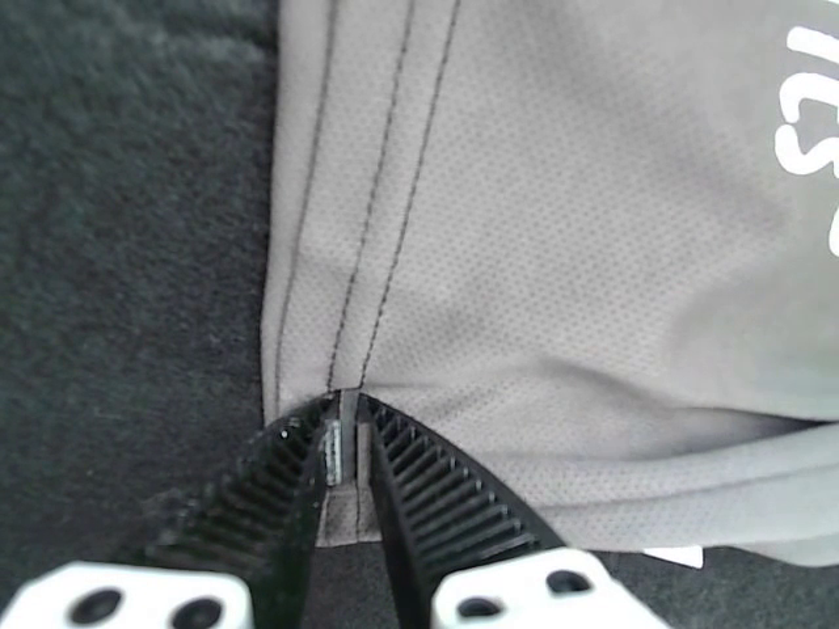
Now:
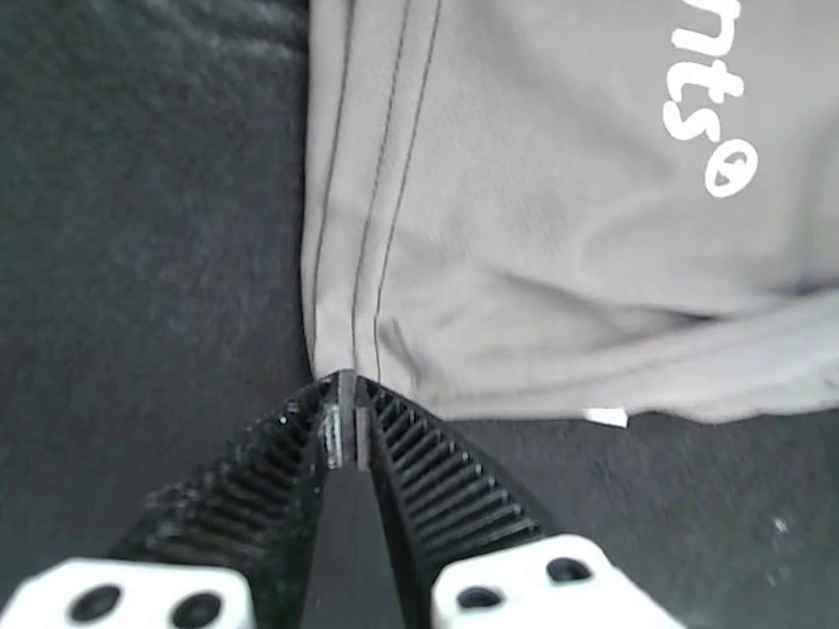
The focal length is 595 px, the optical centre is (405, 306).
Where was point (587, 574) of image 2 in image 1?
on the gripper
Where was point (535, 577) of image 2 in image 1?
on the gripper
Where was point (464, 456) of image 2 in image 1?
on the gripper
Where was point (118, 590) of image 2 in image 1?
on the gripper
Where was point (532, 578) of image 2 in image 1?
on the gripper
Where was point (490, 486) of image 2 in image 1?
on the gripper
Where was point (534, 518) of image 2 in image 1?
on the gripper
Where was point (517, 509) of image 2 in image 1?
on the gripper
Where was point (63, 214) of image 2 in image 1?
out of view
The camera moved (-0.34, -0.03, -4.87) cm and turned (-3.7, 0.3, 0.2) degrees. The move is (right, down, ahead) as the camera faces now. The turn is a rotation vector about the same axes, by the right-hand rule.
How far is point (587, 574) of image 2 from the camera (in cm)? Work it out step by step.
Same point in image 1: it moves with the camera, so can't triangulate
Estimated depth ≈ 7.8 cm
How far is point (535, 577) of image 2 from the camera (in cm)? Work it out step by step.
Same point in image 1: it moves with the camera, so can't triangulate
Estimated depth ≈ 7.7 cm
